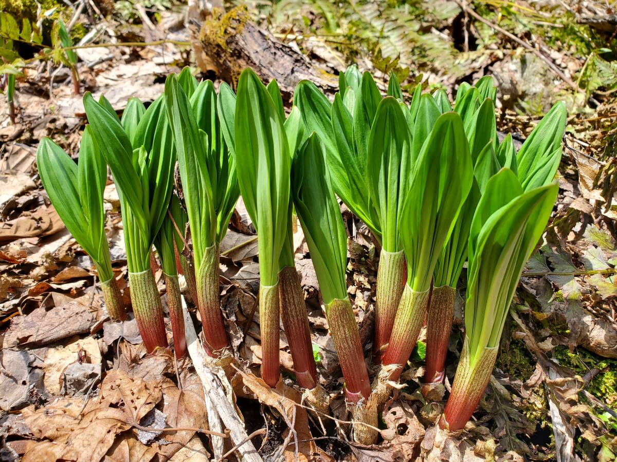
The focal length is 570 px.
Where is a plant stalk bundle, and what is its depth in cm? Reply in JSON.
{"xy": [331, 274], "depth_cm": 27.6}
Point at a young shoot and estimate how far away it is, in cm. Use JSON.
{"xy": [204, 190], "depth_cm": 28.6}
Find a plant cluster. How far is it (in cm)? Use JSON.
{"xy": [304, 170], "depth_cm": 26.7}
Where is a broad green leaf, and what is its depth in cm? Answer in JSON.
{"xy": [262, 170], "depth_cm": 25.5}
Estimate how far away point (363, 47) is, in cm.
74.7
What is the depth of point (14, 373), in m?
0.350
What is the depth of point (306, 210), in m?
0.266
